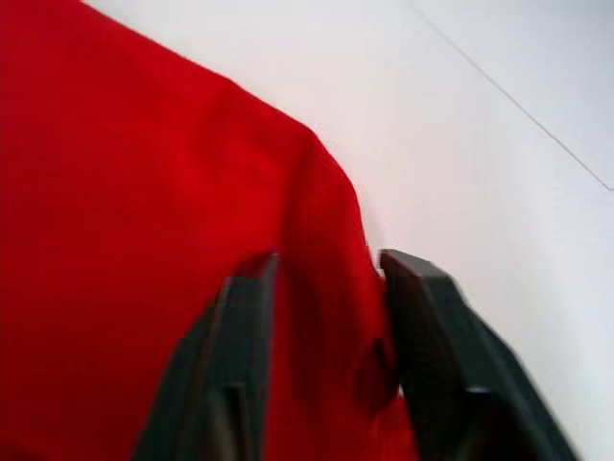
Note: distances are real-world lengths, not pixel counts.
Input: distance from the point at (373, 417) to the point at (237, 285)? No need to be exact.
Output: ~4 cm
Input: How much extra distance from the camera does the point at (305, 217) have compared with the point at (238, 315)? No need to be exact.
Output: by 4 cm
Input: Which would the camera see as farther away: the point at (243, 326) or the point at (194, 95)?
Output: The point at (194, 95) is more distant.
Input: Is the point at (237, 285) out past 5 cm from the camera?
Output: yes
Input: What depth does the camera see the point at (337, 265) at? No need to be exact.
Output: About 9 cm from the camera.
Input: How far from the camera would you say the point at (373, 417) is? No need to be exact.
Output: The point at (373, 417) sits about 8 cm away.
